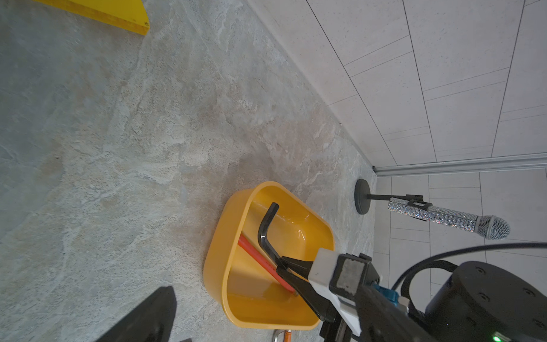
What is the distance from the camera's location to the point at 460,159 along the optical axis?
686 mm

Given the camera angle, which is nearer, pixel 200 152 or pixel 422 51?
pixel 200 152

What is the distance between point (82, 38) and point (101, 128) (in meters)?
0.075

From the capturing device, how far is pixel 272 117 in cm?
37.0

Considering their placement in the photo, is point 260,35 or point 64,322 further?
point 260,35

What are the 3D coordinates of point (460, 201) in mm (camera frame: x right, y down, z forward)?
(621, 97, 682)

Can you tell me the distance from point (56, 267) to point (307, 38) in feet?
1.522

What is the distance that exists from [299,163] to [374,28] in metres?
0.257

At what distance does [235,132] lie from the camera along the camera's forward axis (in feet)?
0.990

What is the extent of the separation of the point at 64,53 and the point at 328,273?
30.0 cm

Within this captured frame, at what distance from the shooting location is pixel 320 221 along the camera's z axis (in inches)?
13.95

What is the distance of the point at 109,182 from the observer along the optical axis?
0.184 metres

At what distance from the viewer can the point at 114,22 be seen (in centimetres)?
19.2

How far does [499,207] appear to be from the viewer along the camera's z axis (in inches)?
24.70

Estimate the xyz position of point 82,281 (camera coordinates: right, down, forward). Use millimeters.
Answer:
(-165, 90, 163)

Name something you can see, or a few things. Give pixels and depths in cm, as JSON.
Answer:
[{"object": "slim red hex key", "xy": [258, 259], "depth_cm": 30.2}]

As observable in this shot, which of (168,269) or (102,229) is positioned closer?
(102,229)

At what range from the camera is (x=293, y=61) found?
440mm
